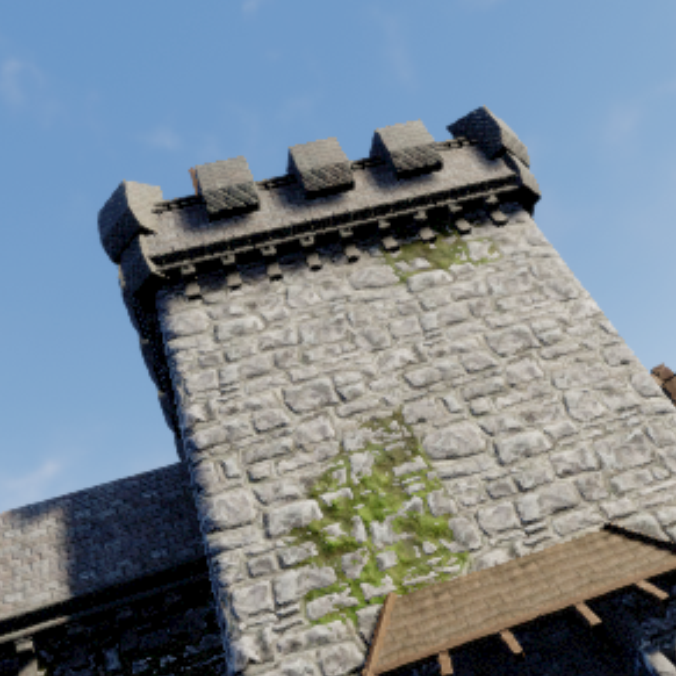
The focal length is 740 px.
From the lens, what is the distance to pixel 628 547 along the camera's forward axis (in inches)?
510

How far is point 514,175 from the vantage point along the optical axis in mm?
19603

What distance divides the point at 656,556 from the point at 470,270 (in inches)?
312

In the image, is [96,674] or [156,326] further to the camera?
[156,326]

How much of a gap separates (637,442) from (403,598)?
5694 mm

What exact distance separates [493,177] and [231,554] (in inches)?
463

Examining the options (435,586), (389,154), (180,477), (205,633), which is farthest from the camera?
(389,154)

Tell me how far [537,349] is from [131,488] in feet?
32.0

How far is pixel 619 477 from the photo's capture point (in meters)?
14.3

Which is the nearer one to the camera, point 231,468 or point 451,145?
point 231,468

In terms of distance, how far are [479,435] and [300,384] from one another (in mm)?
3903

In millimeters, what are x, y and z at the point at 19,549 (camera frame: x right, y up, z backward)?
(-6906, -4560, -16517)

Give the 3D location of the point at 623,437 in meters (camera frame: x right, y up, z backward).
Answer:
(5.71, -1.96, -14.82)

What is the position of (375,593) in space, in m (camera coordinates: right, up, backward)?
(0.65, -4.38, -13.02)

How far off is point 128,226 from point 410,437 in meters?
8.92

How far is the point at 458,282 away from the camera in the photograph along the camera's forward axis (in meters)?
17.8

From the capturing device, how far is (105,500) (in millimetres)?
17198

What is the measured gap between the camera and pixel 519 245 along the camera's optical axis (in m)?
18.6

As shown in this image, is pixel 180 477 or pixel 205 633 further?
pixel 180 477

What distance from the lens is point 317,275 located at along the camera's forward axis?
1815cm

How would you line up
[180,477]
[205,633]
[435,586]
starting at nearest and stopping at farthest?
1. [435,586]
2. [205,633]
3. [180,477]

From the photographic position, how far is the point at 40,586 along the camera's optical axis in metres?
16.0

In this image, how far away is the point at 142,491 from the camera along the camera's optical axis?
17.3 m
